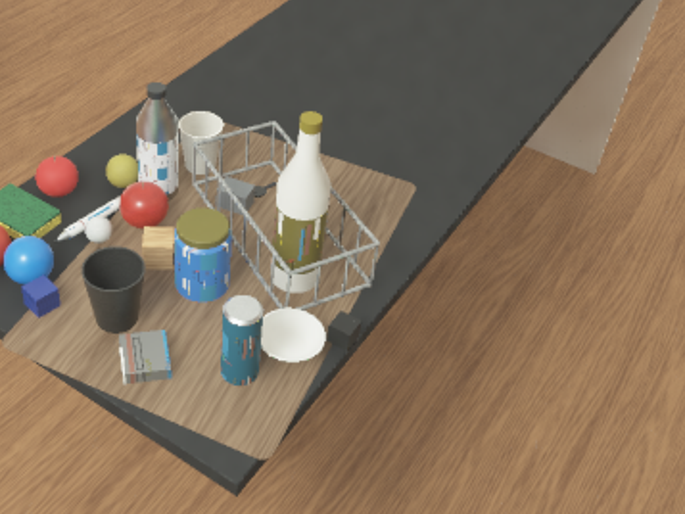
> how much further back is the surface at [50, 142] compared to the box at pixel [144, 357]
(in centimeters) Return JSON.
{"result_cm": 142}
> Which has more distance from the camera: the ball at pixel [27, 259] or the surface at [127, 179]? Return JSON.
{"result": "surface at [127, 179]"}
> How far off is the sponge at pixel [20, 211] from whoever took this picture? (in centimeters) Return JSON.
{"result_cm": 144}
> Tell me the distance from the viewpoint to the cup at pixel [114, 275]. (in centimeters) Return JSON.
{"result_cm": 133}
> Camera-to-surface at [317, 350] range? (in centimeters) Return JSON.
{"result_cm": 131}
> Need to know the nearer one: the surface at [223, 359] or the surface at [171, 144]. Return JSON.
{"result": "surface at [223, 359]"}
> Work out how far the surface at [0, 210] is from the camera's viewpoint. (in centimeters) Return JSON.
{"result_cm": 144}
